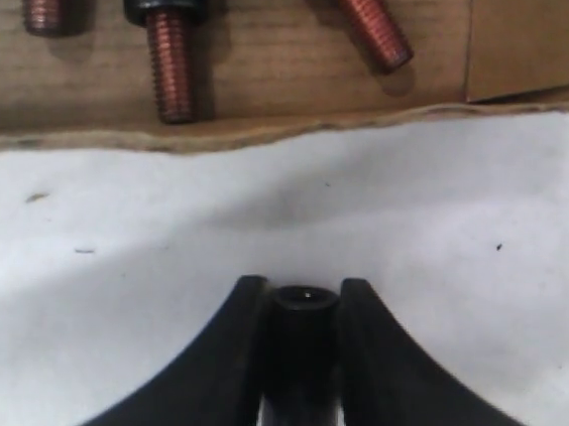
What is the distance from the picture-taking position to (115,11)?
0.363 feet

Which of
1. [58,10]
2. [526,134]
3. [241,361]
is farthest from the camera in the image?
[526,134]

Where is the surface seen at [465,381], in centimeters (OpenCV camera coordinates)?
(4.8, 4.5, 13.6)

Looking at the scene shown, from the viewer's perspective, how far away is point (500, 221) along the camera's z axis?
13.0 cm

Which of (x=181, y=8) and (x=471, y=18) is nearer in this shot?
(x=181, y=8)

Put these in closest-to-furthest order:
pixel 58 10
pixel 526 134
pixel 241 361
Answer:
pixel 241 361, pixel 58 10, pixel 526 134

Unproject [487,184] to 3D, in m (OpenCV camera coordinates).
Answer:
(0.053, -0.007, 0.128)

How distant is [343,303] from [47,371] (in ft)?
0.237

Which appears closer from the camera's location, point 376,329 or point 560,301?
point 376,329

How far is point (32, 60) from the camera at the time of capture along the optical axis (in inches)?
4.34

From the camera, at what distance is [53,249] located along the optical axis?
118 millimetres

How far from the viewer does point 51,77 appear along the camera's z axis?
0.365 feet

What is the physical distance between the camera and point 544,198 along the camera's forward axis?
130 millimetres

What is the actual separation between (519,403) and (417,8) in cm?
10.8

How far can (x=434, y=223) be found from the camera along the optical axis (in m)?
0.128

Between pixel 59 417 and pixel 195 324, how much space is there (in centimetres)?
3.8

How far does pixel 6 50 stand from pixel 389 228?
9.7 cm

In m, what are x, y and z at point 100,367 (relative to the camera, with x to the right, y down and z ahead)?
(-0.044, 0.037, 0.124)

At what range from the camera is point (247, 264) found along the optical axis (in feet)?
0.407

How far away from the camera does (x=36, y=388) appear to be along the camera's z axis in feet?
0.404

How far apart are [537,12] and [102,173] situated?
0.101 meters

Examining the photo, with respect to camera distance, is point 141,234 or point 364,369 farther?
point 141,234
